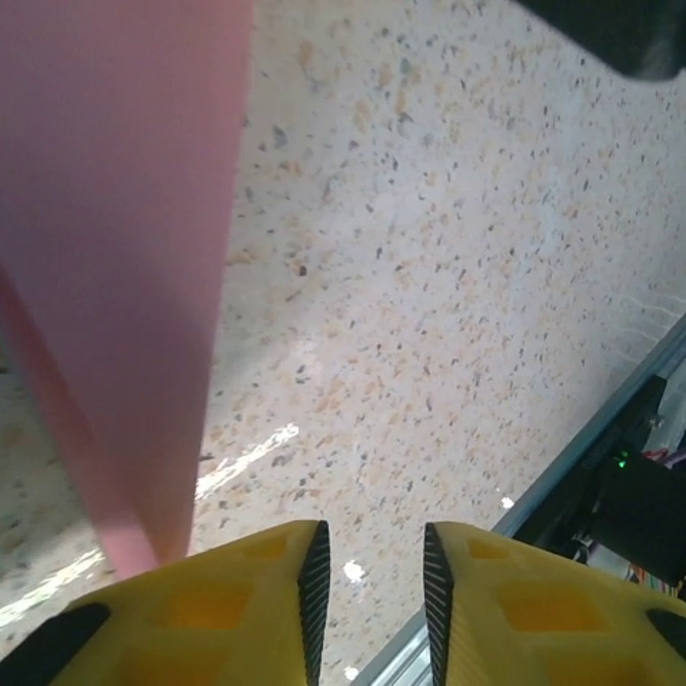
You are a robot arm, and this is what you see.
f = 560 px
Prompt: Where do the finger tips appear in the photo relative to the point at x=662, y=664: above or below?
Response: Above.

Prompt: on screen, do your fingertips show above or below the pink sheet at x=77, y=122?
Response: Below.

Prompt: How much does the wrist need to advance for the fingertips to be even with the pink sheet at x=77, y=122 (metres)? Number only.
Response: 0.007

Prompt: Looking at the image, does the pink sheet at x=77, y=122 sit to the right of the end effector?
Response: No.

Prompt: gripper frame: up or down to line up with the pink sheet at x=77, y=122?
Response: up

